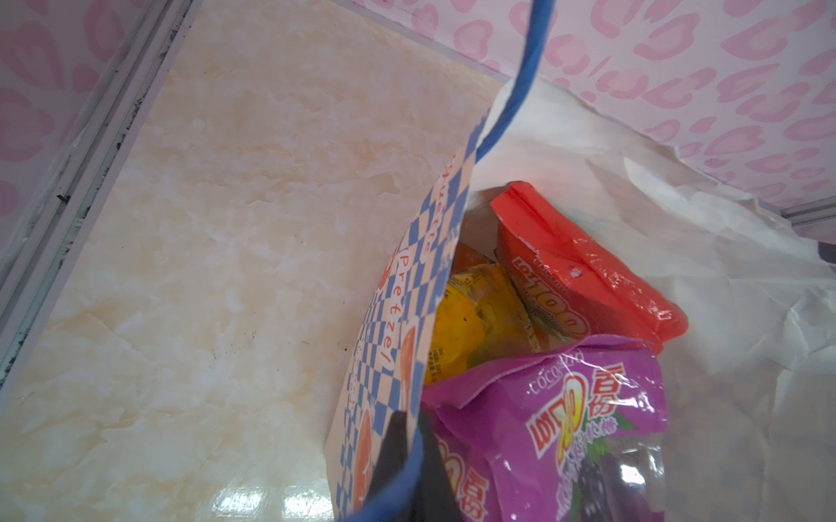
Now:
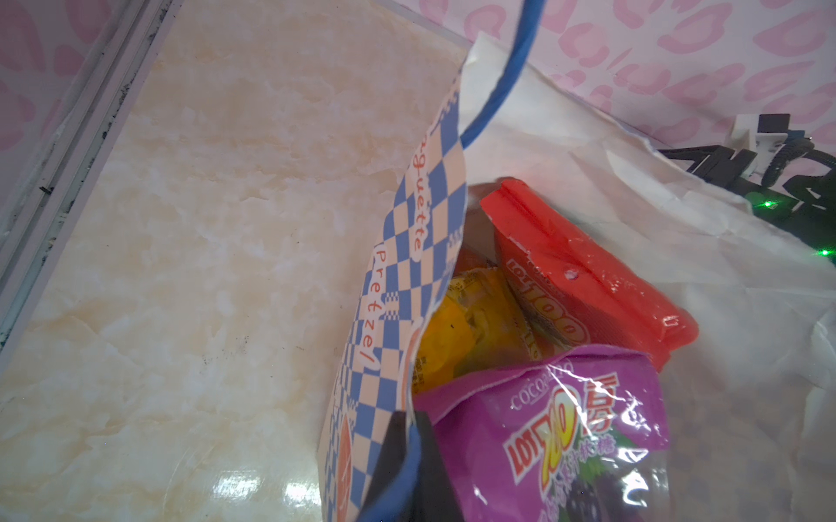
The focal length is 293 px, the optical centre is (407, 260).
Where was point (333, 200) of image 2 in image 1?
[334, 202]
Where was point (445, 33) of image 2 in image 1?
[436, 46]
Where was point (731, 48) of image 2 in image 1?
[701, 54]
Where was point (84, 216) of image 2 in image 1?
[100, 220]
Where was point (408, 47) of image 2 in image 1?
[402, 59]
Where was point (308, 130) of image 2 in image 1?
[309, 137]
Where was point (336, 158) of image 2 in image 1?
[336, 163]
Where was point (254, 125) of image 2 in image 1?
[259, 133]
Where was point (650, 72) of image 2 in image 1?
[629, 78]
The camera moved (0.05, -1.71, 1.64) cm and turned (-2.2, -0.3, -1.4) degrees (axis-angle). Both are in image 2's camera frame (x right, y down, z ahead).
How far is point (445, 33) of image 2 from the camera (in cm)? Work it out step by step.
Same point in image 1: (436, 46)
Lens distortion: small, but non-square pixels can throw off triangulation
Depth by eye ≈ 41.8 cm
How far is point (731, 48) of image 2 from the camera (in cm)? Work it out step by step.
Same point in image 1: (701, 54)
Lens distortion: small, but non-square pixels can throw off triangulation
Depth by eye ≈ 37.3 cm
